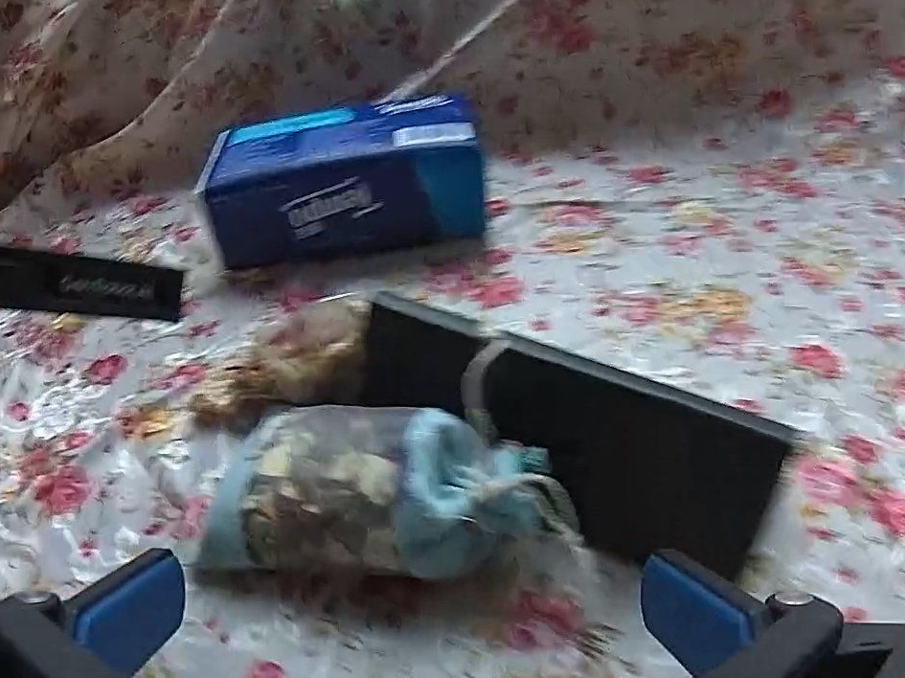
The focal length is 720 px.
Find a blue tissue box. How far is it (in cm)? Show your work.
Position in the image: (354, 180)
Endpoints: (199, 199), (483, 164)
Size in pixels = sqrt((483 - 199)^2 + (199 - 164)^2) = 286 px
True size ≈ 15.5 cm
Distance = focal length * true size / size in pixels = 720 * 15.5 / 286 = 39.0 cm
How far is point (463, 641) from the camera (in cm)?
23.5
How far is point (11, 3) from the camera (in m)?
0.459
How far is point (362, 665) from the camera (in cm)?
23.3
